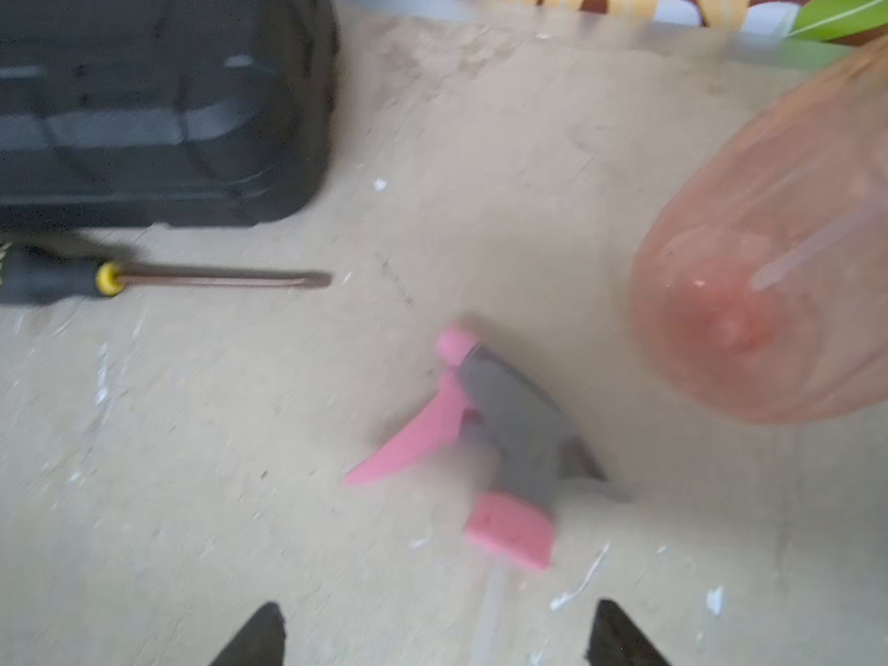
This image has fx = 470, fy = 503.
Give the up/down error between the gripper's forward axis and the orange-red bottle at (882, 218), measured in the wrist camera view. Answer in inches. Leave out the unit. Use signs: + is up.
2.7
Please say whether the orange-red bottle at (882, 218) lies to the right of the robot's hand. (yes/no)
yes
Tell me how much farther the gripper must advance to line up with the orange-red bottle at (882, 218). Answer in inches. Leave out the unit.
1.5
